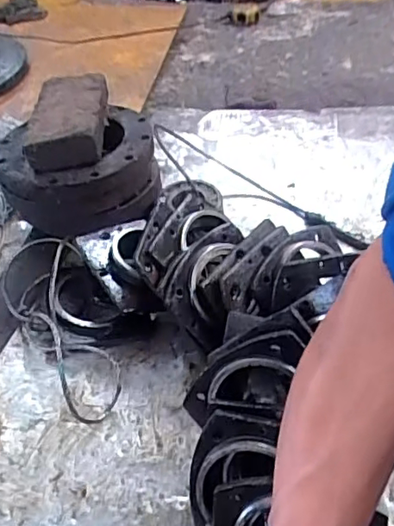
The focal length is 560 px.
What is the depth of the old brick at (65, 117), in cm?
90.2
